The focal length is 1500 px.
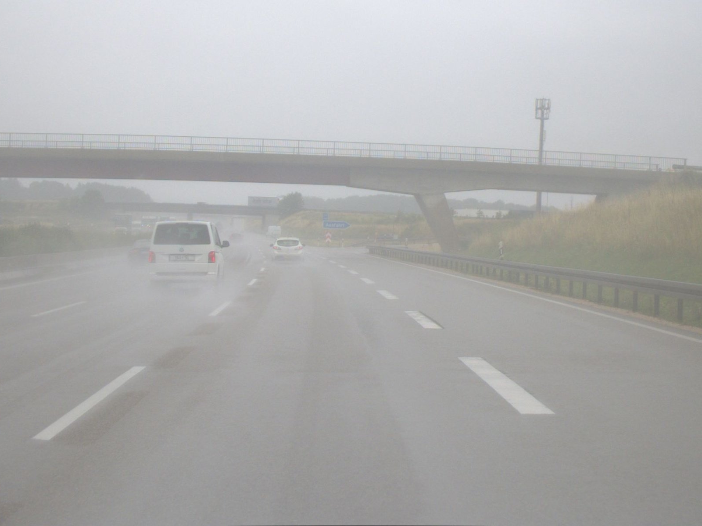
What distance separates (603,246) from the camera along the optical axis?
201ft

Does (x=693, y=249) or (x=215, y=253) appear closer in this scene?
(x=215, y=253)

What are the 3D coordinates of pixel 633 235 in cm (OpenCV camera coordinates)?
(1071, -103, 5697)

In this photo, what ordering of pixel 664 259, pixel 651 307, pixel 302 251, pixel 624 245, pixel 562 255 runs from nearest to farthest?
pixel 651 307 < pixel 664 259 < pixel 624 245 < pixel 562 255 < pixel 302 251

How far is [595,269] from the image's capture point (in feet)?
185

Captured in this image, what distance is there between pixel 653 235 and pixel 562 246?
15.3m

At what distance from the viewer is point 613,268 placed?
53.9 metres

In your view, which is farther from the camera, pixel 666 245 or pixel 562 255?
pixel 562 255

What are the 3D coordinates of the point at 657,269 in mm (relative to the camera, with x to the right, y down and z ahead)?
(9882, 205, 48469)

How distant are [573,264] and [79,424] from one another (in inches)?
2009

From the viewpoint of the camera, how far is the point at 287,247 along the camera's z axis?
7984 cm

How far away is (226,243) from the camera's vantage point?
39.1 meters

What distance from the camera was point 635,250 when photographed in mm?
54448

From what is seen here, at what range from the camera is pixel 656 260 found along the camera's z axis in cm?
5067

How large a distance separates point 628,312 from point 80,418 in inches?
791

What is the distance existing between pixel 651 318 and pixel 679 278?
618 inches

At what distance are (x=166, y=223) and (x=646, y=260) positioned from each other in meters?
19.6

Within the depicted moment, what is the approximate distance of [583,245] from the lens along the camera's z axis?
214 ft

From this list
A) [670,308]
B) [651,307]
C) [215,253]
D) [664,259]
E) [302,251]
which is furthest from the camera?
[302,251]

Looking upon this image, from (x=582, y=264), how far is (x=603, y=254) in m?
1.46

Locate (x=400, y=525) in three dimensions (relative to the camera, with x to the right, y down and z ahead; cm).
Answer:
(27, 141, 812)

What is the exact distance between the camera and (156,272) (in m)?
38.7

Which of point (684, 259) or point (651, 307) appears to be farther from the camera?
point (684, 259)
